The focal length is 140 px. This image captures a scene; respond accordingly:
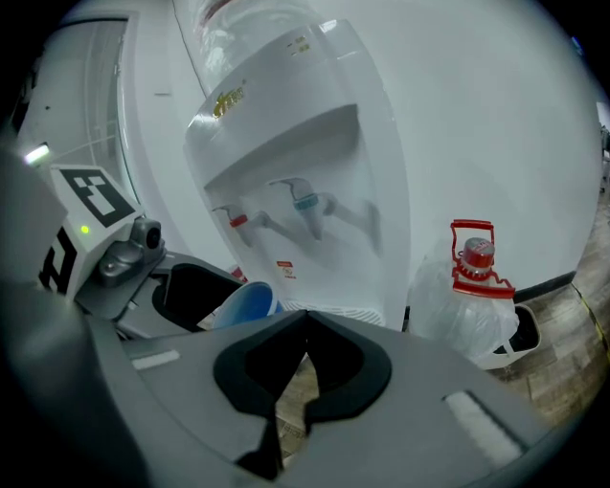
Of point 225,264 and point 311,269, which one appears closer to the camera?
point 311,269

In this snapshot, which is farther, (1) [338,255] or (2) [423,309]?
(2) [423,309]

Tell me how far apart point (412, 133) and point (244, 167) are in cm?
37.5

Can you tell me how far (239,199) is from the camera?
222 millimetres

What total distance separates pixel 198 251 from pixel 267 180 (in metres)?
0.594

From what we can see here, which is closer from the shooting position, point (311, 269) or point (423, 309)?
point (311, 269)

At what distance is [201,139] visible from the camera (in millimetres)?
151

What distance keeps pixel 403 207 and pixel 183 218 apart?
74.6 centimetres

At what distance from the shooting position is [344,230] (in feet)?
0.601

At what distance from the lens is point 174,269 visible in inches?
4.21

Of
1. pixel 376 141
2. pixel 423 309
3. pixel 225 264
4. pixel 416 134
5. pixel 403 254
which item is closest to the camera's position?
pixel 376 141

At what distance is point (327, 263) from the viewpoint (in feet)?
0.738

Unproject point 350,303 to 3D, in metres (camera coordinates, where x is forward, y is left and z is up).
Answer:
(0.247, -0.082, -0.110)

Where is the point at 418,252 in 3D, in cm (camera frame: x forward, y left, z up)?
(38.2, -35.5, -2.7)

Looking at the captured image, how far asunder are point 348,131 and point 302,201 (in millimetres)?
78

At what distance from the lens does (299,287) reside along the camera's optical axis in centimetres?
28.7

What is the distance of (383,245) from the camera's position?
14.7 centimetres

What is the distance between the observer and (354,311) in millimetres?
243

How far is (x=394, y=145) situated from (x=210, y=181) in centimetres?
23.5

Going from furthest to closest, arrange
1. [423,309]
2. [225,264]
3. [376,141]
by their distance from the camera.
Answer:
[225,264], [423,309], [376,141]

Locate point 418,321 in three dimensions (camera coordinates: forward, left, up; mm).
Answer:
(294, -296, -203)

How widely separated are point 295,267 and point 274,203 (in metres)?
0.120

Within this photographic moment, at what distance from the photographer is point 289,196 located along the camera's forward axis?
0.189 meters
